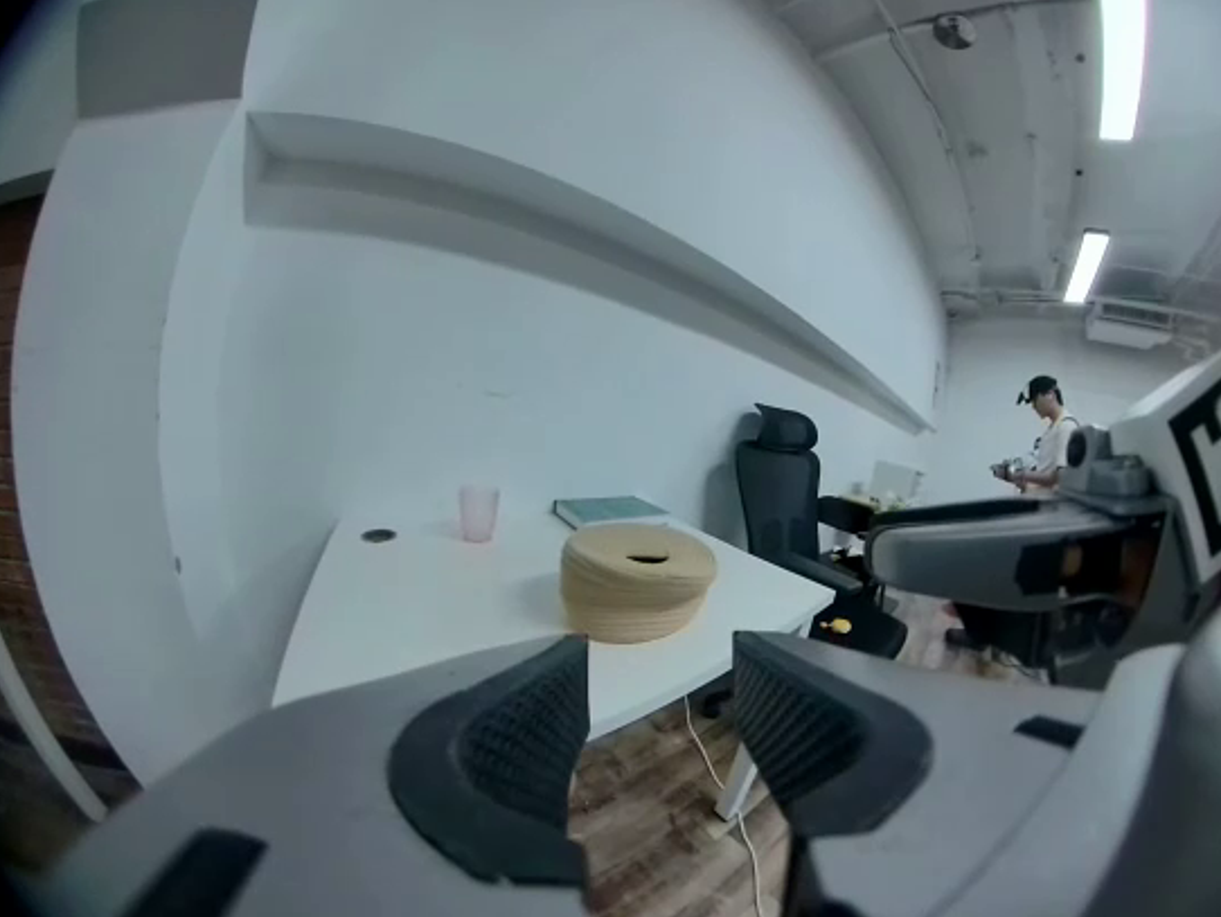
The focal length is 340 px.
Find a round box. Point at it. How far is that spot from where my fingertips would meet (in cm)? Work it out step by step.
Where the fingertips would meet: at (681, 617), depth ~ 11.0 cm
Round box: at (636, 577), depth ~ 37.7 cm
Forward = object depth - fingertip depth = 37.7 - 11.0 = 26.7 cm
Right of the fingertips ~ -3.3 cm
Down from the fingertips ~ 8.1 cm
Total distance = sqrt(forward**2 + right**2 + down**2) = sqrt(26.7**2 + (-3.3)**2 + 8.1**2) = 28.1 cm
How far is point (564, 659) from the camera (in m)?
0.096
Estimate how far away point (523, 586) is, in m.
0.477
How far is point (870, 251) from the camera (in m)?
1.521
